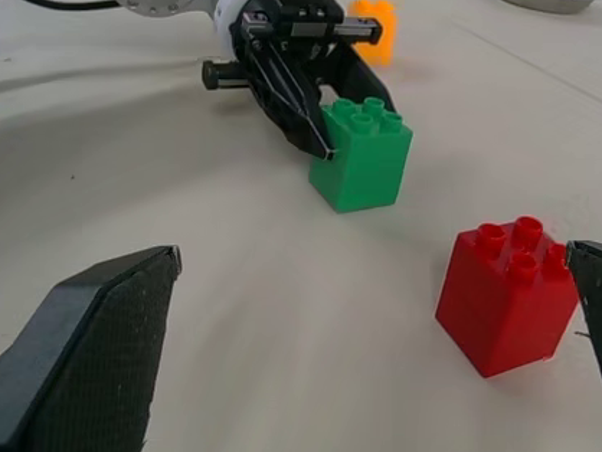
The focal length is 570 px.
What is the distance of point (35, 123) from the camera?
1.040ft

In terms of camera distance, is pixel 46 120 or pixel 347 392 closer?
pixel 347 392

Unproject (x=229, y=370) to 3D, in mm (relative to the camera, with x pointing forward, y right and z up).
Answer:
(185, -22, -46)

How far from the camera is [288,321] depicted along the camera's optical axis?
0.205m

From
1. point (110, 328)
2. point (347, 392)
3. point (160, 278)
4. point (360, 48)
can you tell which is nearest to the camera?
point (110, 328)

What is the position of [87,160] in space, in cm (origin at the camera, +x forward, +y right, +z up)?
(29.1, -10.6, 3.3)

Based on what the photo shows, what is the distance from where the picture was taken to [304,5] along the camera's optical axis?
28.7cm

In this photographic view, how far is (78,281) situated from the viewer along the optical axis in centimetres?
8.2

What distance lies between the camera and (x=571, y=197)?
28.8 cm

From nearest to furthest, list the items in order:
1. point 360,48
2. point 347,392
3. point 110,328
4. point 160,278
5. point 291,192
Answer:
point 110,328 → point 160,278 → point 347,392 → point 291,192 → point 360,48

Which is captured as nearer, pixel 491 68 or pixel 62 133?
pixel 62 133

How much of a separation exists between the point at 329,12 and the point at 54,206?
0.163 metres

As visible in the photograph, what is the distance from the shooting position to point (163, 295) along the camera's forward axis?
10.1 cm

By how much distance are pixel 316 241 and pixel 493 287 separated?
90 mm

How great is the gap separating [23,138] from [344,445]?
23.3 centimetres

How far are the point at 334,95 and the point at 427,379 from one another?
22.8 centimetres

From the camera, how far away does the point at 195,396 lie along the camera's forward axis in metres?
0.177

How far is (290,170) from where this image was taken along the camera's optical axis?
296 mm

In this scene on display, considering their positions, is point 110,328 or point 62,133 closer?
point 110,328

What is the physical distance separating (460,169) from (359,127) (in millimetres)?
88

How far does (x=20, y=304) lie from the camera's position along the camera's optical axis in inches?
8.06

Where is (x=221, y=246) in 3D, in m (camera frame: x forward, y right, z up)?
(0.239, -0.033, -0.008)
